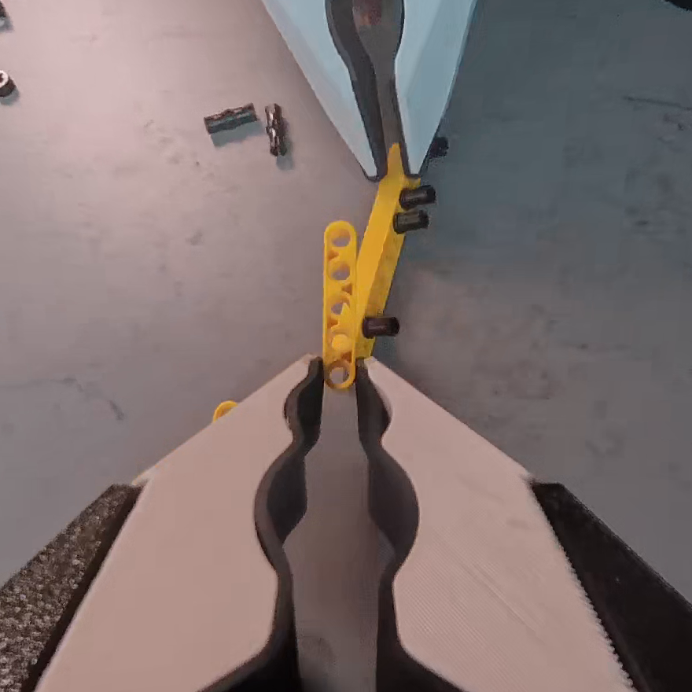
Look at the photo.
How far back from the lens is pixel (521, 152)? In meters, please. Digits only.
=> 0.195
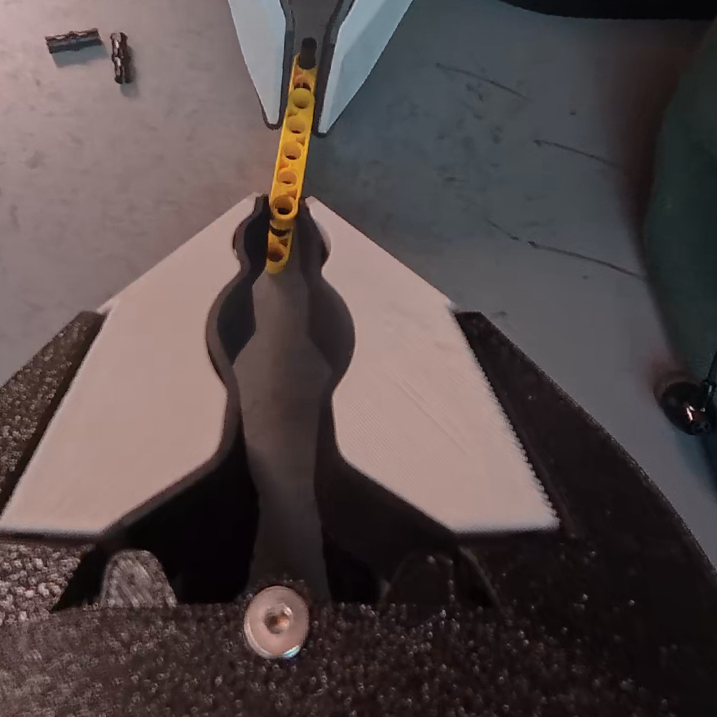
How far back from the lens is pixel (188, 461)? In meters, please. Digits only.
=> 0.072
